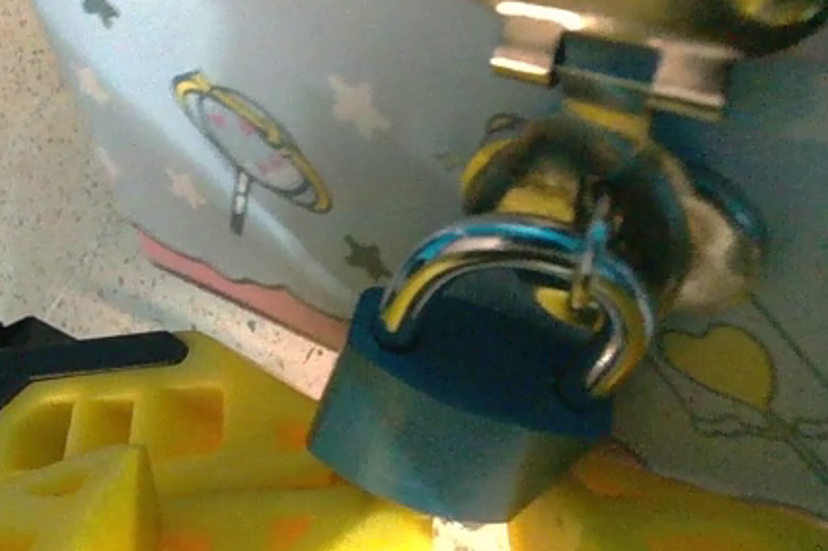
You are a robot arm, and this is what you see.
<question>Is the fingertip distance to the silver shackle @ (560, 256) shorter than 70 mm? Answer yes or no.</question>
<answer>Yes</answer>
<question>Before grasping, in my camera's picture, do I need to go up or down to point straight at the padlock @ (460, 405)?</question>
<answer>Up</answer>
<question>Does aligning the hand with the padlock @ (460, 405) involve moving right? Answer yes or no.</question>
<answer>Yes</answer>
